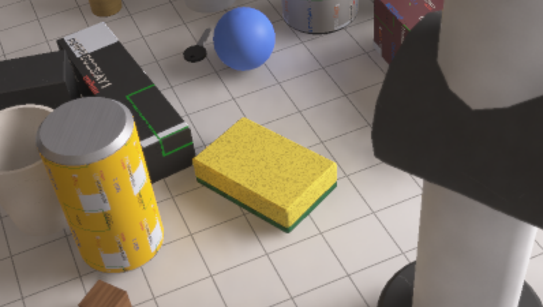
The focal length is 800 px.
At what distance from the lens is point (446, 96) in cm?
35.8

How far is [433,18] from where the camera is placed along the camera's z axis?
0.382m

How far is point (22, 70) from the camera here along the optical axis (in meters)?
0.688

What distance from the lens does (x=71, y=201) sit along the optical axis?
0.533 metres

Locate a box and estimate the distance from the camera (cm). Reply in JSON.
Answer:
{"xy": [130, 86], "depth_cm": 68.2}

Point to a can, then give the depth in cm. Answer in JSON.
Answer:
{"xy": [101, 183], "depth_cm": 52.0}

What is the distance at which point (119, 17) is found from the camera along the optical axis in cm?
83.4

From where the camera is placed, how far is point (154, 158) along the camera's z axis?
0.638 m

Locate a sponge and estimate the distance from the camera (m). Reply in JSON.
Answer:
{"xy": [266, 173], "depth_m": 0.615}

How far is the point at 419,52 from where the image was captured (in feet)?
1.212
